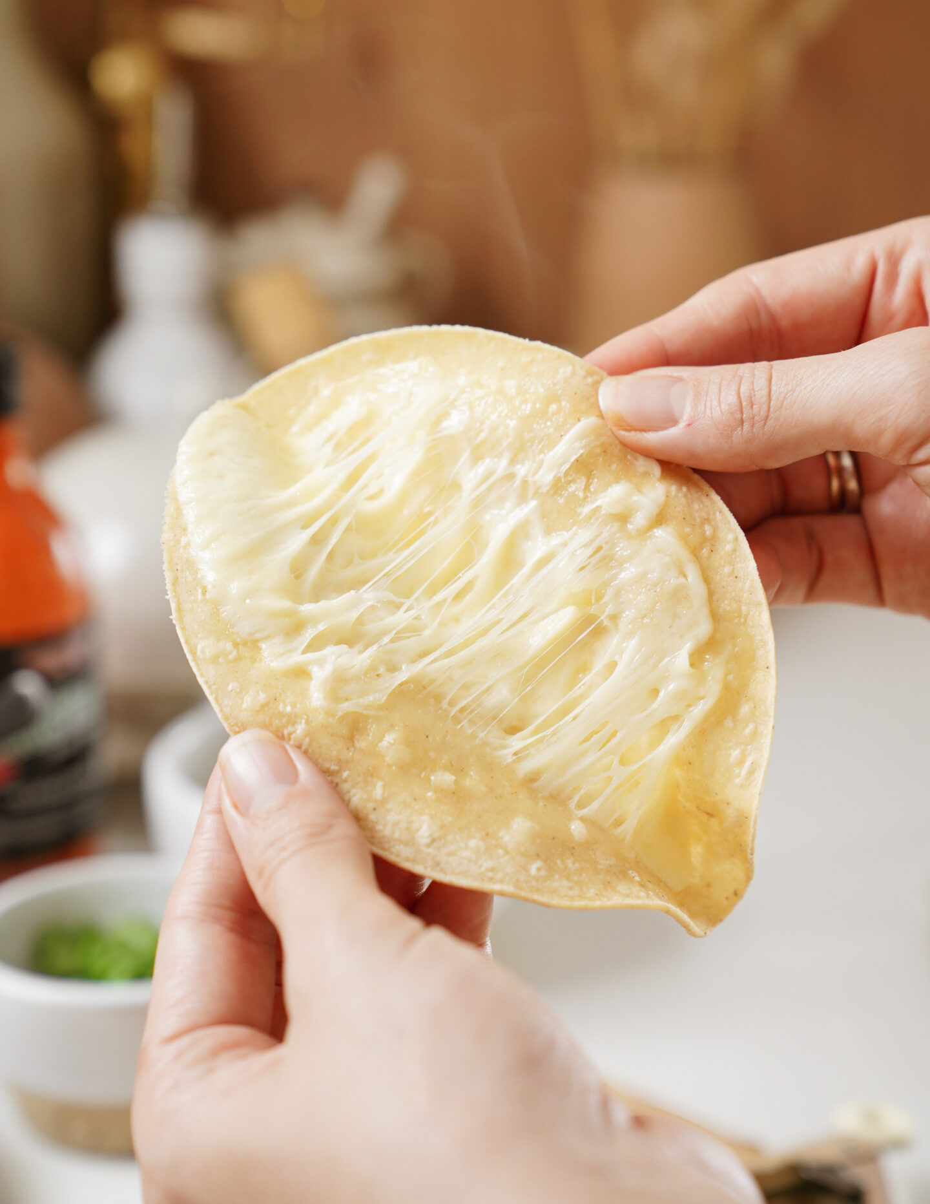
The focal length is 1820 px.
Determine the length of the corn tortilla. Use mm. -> 142 mm
